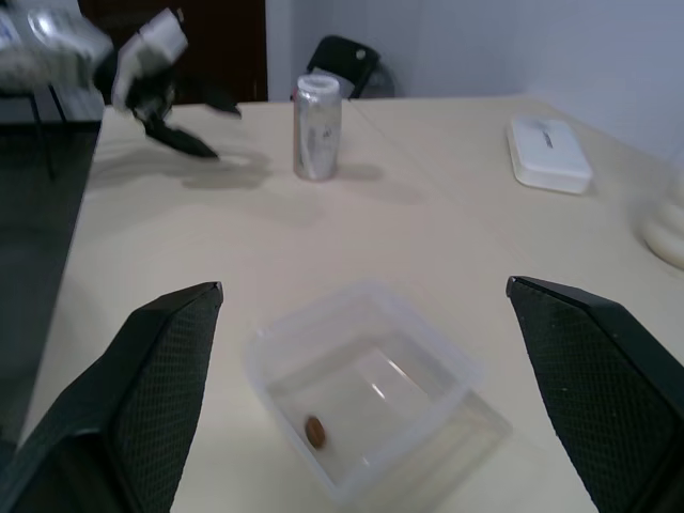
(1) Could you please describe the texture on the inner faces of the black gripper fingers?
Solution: A fine mesh-like grid texture.
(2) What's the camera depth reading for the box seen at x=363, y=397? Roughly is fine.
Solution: about 27 cm
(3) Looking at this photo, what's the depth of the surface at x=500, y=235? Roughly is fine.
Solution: about 43 cm
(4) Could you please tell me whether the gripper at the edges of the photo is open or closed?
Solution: It is open.
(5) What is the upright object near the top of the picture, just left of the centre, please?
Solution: A silver can.
